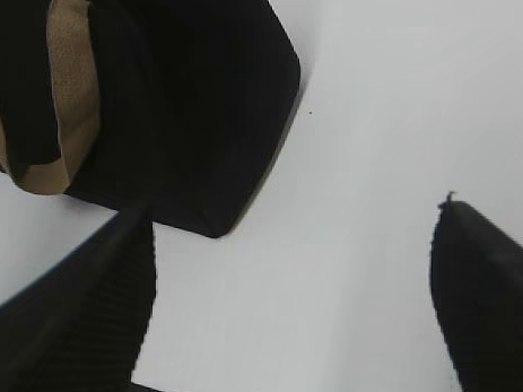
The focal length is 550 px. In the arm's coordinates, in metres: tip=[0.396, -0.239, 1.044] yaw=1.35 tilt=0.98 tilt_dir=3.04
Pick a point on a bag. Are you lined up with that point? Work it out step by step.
Bag: pixel (195, 52)
Where the gripper would land if it went straight down: (360, 391)
Error right in the image: about -0.074 m
Error up in the image: about 0.166 m
Image right, in the arm's axes = (cos(yaw), sin(yaw)) = (cos(1.35), sin(1.35)) = (0.219, 0.976)
Image up, in the arm's axes = (-sin(yaw), cos(yaw)) = (-0.976, 0.219)
Move = error right * image right + error up * image up = -0.074 * (0.219, 0.976) + 0.166 * (-0.976, 0.219) = (-0.178, -0.036) m
Target = tip + move = (0.396, -0.239) + (-0.178, -0.036) = (0.218, -0.275) m
Distance to move = sqrt((-0.178)^2 + (-0.036)^2) = 0.182 m
Lined up (within 0.02 m)? 0.182 >= 0.02, so no
